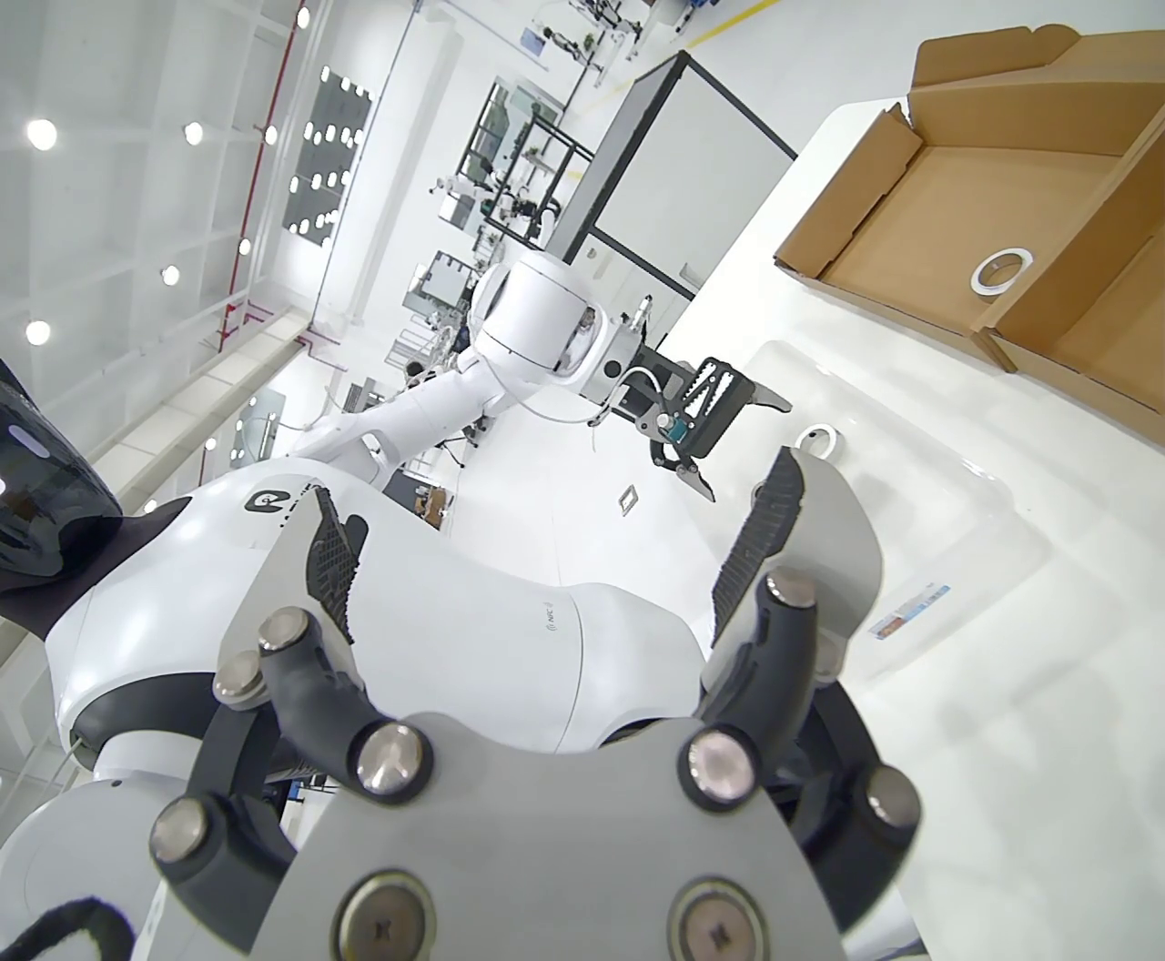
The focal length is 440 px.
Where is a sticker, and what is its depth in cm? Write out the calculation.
Location: (920, 601)
Opposite edges: (875, 635), (944, 584)
Size in pixels = sqrt((944 - 875)^2 + (635 - 584)^2) = 86 px
Real size: about 6.8 cm
Depth = focal length * real size / size in pixels = 440 * 6.8 / 86 = 34.8 cm
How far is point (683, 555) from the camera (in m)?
1.44
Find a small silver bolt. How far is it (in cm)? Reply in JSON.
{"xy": [179, 829], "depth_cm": 5.8}
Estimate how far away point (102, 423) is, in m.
3.97
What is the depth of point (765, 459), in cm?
54.4
